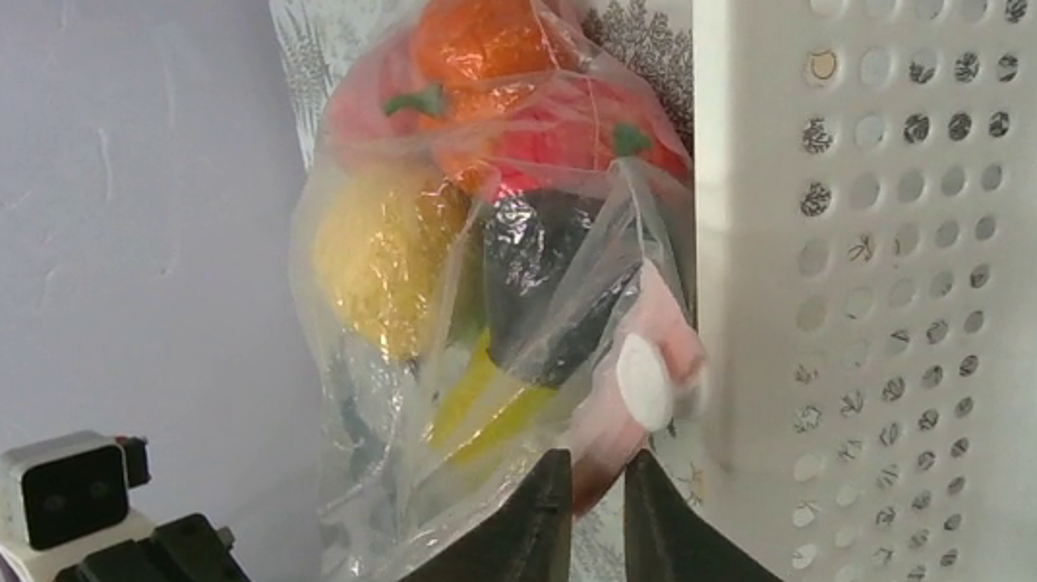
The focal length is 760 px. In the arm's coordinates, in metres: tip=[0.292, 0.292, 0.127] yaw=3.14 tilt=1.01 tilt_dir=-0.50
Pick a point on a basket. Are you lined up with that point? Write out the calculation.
Basket: at (958, 107)
Going straight down, the gripper lands at: (597, 465)
Gap right in the image ≈ 0.015 m
Gap up in the image ≈ 0.063 m
Image right, in the arm's axes = (cos(yaw), sin(yaw)) = (cos(3.14), sin(3.14)) = (-1.000, 0.002)
Image up, in the arm's axes = (-sin(yaw), cos(yaw)) = (-0.002, -1.000)
Move = gap right × image right + gap up × image up = 0.015 × (-1.000, 0.002) + 0.063 × (-0.002, -1.000) = (-0.015, -0.063) m
Target = tip + move = (0.292, 0.292) + (-0.015, -0.063) = (0.277, 0.229) m
Length of the move = √((-0.015)² + (-0.063)²) = 0.065 m
Lined up (within 0.02 m)? 0.065 ≥ 0.02, so no
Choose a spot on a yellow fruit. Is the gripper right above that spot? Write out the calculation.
Yellow fruit: at (385, 234)
Going straight down, the gripper lands at: (597, 465)
Gap right in the image ≈ -0.178 m
Gap up in the image ≈ 0.000 m
Image right, in the arm's axes = (cos(yaw), sin(yaw)) = (cos(3.14), sin(3.14)) = (-1.000, 0.002)
Image up, in the arm's axes = (-sin(yaw), cos(yaw)) = (-0.002, -1.000)
Move = gap right × image right + gap up × image up = -0.178 × (-1.000, 0.002) + 0.000 × (-0.002, -1.000) = (0.178, 0.000) m
Target = tip + move = (0.292, 0.292) + (0.178, 0.000) = (0.470, 0.292) m
Length of the move = √(0.178² + 0.000²) = 0.178 m
Lined up (within 0.02 m)? 0.178 ≥ 0.02, so no
